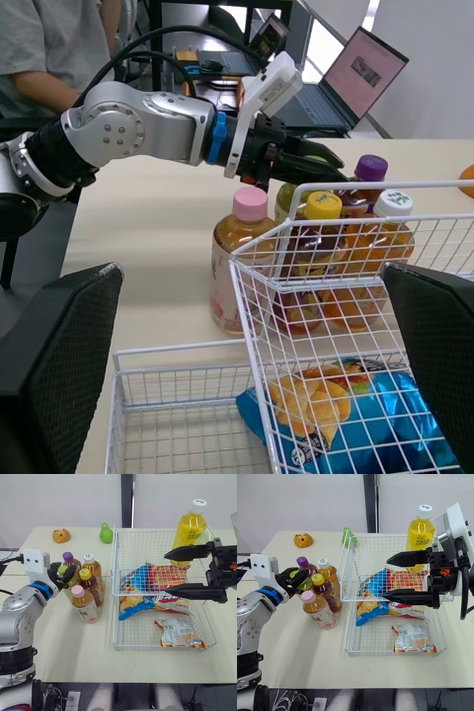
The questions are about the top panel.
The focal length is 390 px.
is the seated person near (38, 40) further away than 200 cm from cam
No
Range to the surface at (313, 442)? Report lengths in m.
0.252 m
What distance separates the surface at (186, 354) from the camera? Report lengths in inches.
15.0 in
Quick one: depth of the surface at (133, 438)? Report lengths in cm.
31.8 cm
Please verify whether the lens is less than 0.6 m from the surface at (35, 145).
Yes
